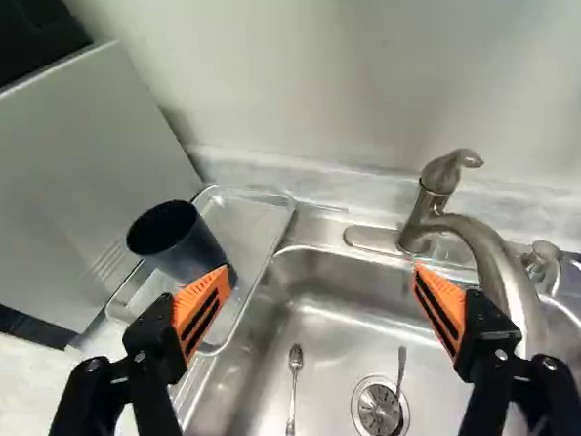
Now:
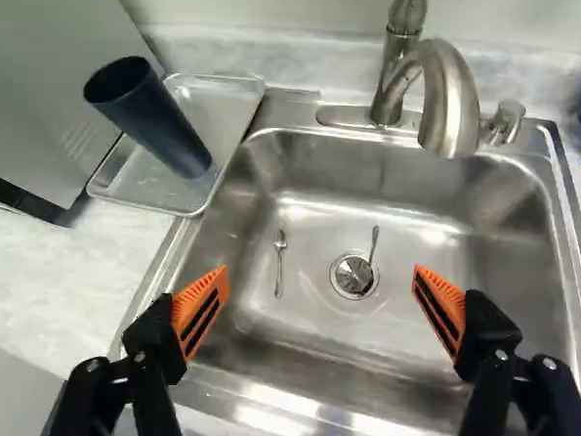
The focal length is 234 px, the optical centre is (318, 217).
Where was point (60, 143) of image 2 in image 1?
[89, 267]
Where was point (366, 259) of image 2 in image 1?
[393, 390]
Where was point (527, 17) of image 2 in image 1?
[553, 166]
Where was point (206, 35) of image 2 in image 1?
[246, 159]
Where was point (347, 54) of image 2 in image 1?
[375, 184]
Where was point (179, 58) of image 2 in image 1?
[216, 171]
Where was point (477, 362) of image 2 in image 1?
on the gripper
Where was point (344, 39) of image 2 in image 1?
[373, 172]
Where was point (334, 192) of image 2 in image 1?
[356, 303]
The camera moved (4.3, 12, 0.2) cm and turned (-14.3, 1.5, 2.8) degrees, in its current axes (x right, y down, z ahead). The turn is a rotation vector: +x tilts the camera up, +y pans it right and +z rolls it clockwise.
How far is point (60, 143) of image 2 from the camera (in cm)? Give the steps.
Match in image 1: (89, 267)
Lens distortion: too large to triangulate
Depth by eye ~ 35.1 cm
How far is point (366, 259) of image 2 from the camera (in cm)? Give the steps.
Match in image 1: (393, 390)
Lens distortion: small
With the camera's turn undone = (393, 390) rotated by (14.3, -1.5, -2.8) degrees = (383, 308)
Disparity in y = 308 - 259 = 49 px
Pixels from centre = 308 - 217 = 91 px
Depth = (focal length * move down - pixels from centre * move ahead) / disparity = (234 * 12 - 91 * 0.2) / 49 = (2808 - 18.2) / 49 = 2789.8 / 49 = 56.9 cm
